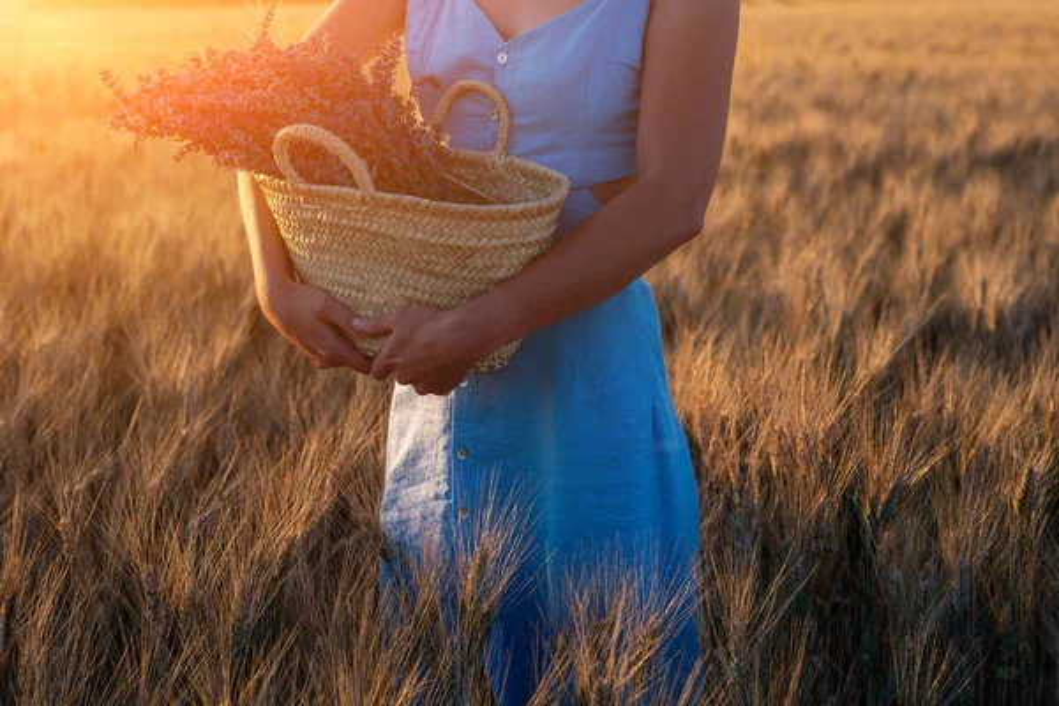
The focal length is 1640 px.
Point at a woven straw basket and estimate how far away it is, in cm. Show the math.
Pixel: (413, 226)
Edge pixels: (279, 230), (558, 216)
Apparent size = √((558 − 279)² + (230 − 216)²) = 279 px
Actual size ≈ 30.3 cm
Distance = focal length × actual size / apparent size = 1640 × 30.3 / 279 = 178.1 cm
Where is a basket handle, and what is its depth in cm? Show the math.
Pixel: (320, 142)
Edge pixels: (274, 140), (369, 173)
Apparent size = √((369 − 274)² + (173 − 140)²) = 101 px
Actual size ≈ 10.4 cm
Distance = focal length × actual size / apparent size = 1640 × 10.4 / 101 = 168.9 cm
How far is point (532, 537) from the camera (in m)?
2.006
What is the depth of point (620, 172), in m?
1.893
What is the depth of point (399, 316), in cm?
177.9
